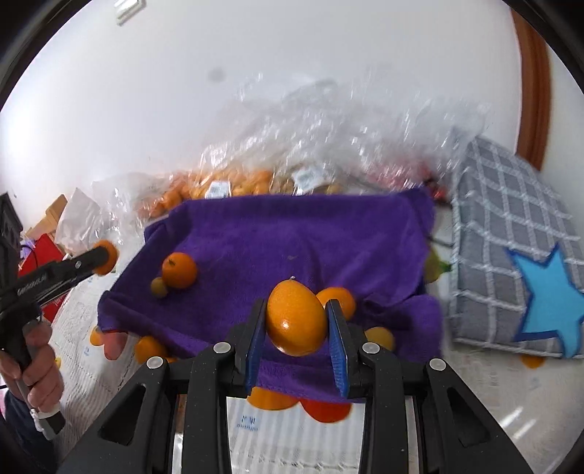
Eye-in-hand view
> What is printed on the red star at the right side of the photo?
The star is blue, not red, and no printing is visible on it.
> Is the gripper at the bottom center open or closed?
Closed on a fruit
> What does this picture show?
A black gripper holds an orange fruit above a white table with a purple cloth, more fruit and clear plastic bags, while another gripper device is held at the left.
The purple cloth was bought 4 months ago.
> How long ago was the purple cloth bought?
4 months ago
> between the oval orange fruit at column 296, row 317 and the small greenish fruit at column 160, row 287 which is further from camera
small greenish fruit
